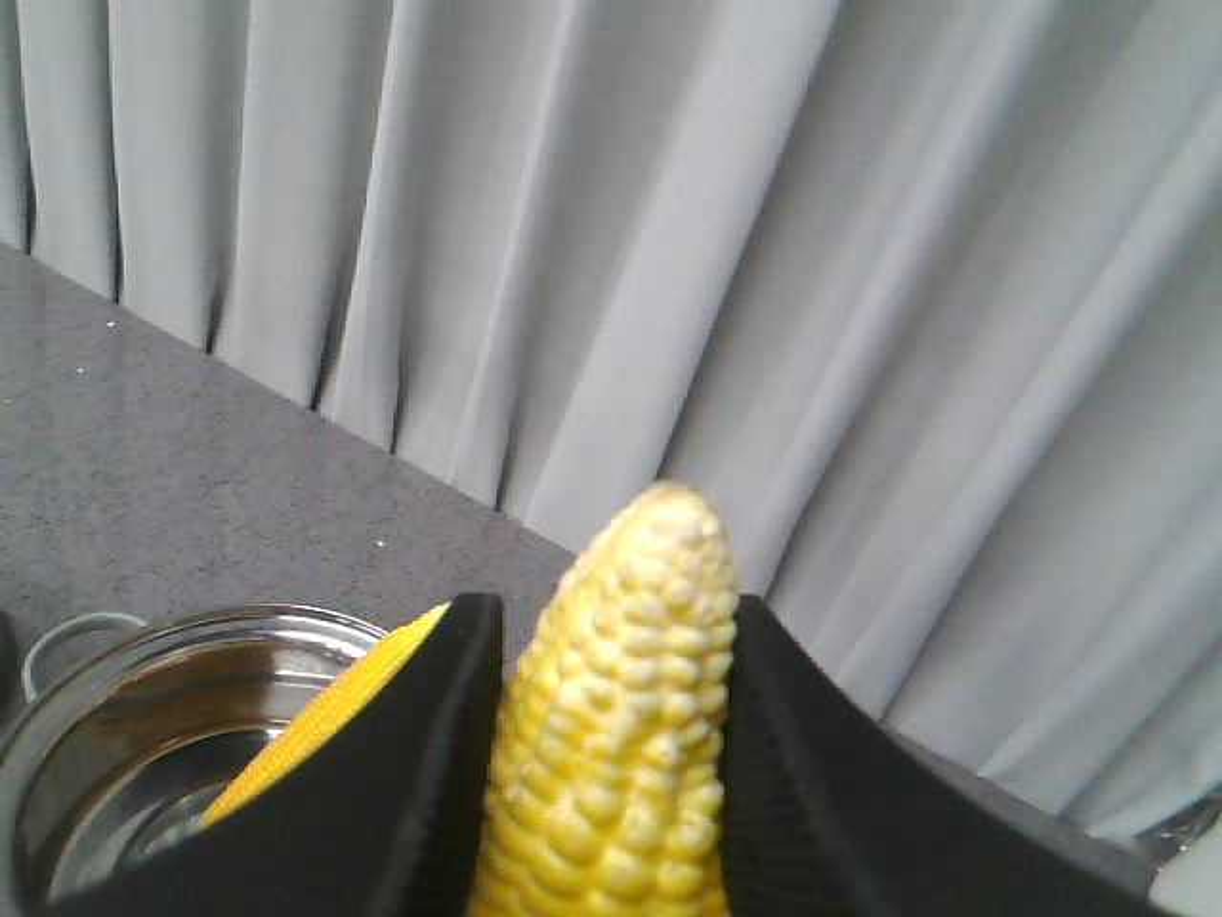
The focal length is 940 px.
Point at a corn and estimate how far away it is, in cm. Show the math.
Location: (604, 788)
Endpoints: (503, 698), (725, 704)
Size in the image = √((725 − 503)² + (704 − 698)²) = 222 px
True size ≈ 2.5 cm
Distance from the camera = focal length × true size ÷ size in the image = 940 × 2.5 ÷ 222 = 10.6 cm
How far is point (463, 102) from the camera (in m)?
0.721
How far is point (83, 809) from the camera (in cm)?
47.6
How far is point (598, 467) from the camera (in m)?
0.802
